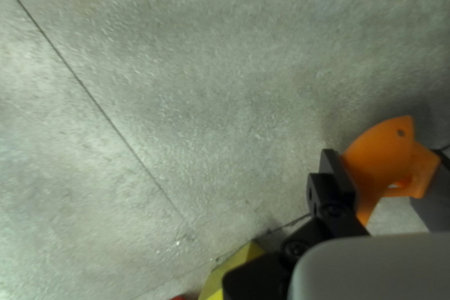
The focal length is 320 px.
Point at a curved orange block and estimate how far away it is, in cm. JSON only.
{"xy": [390, 164], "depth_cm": 14.0}
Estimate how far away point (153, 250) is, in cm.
20.0
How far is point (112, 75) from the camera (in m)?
0.160
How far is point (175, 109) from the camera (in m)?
0.167
